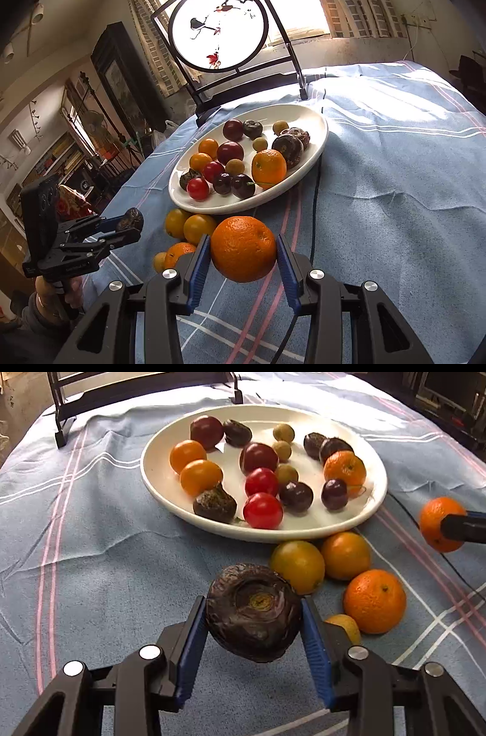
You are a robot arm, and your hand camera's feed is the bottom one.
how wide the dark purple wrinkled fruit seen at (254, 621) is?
45 millimetres
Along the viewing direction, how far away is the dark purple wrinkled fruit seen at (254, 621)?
103 millimetres
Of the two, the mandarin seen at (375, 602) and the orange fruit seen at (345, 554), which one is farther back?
The orange fruit
